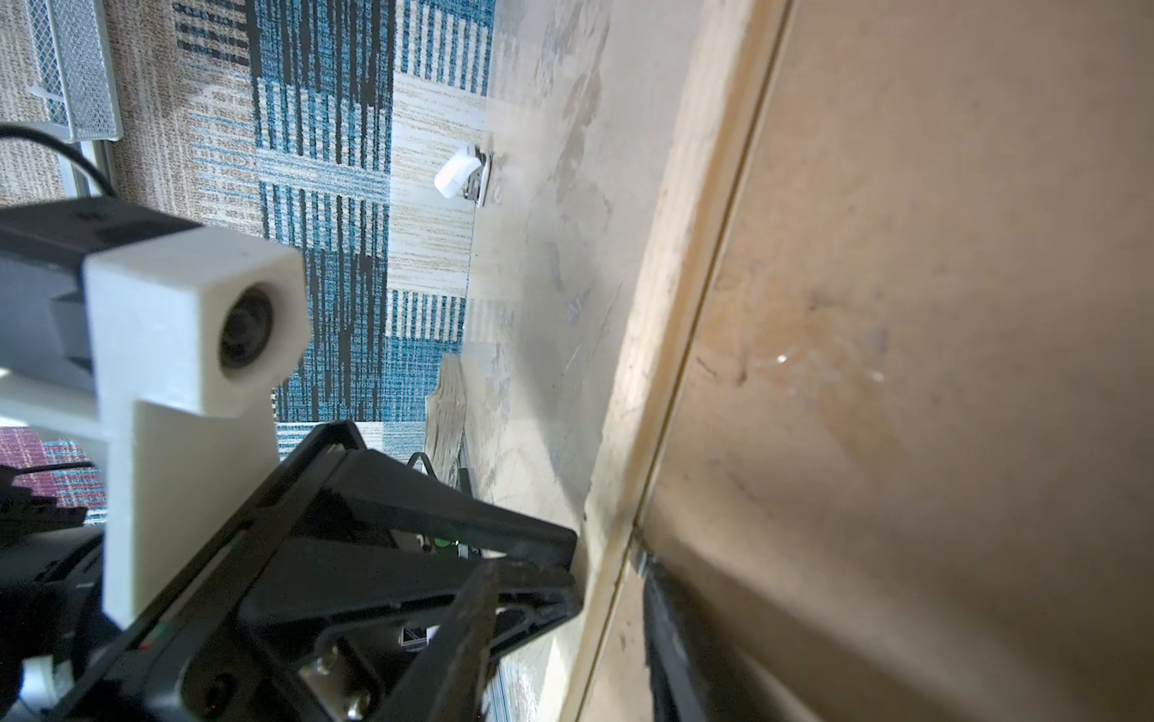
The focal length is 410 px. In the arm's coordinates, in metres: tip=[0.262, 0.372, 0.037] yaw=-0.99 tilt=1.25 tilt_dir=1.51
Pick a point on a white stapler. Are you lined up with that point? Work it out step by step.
White stapler: at (459, 172)
Going straight down, the gripper lands at: (636, 575)
Error right in the image ≈ -0.290 m
Error up in the image ≈ 0.258 m
Image right, in the arm's axes = (cos(yaw), sin(yaw)) = (cos(-0.99), sin(-0.99)) = (0.549, -0.836)
Image up, in the arm's axes = (-sin(yaw), cos(yaw)) = (0.836, 0.549)
Move = error right * image right + error up * image up = -0.290 * (0.549, -0.836) + 0.258 * (0.836, 0.549) = (0.056, 0.384) m
Goal = tip + move = (0.262, 0.372) + (0.056, 0.384) = (0.318, 0.756) m
Distance to move = sqrt(0.056^2 + 0.384^2) = 0.388 m
Lined up (within 0.02 m)? 0.388 >= 0.02, so no
